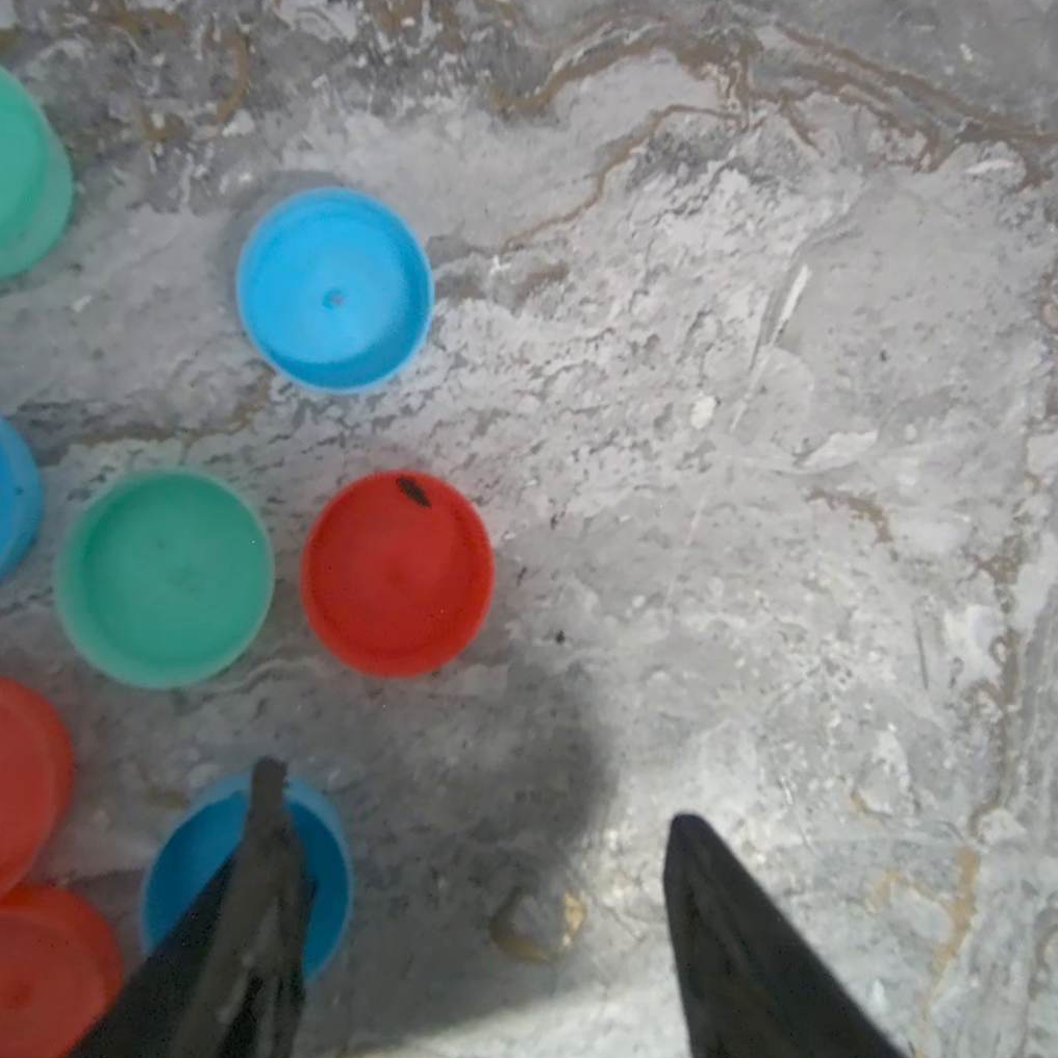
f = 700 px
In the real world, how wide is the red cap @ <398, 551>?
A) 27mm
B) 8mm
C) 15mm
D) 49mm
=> A) 27mm
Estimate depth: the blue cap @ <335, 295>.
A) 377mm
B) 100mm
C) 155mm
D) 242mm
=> B) 100mm
